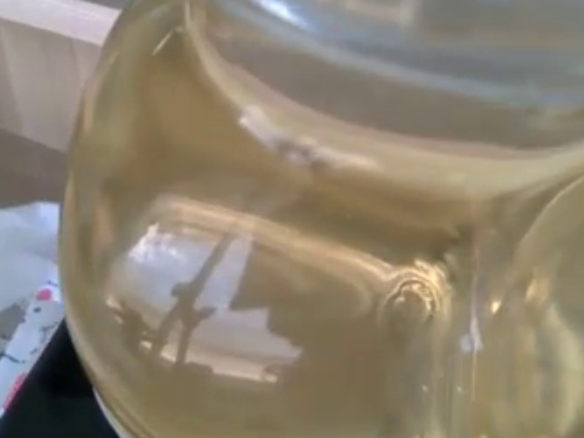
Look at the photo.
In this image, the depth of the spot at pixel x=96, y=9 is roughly 33.0 centimeters.
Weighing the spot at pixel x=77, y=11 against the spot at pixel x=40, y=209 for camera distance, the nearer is the spot at pixel x=77, y=11.
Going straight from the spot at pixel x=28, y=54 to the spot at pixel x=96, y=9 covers 34.8 centimeters.
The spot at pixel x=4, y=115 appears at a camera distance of 69.5 centimeters.
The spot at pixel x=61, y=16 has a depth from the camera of 34.1 centimeters.
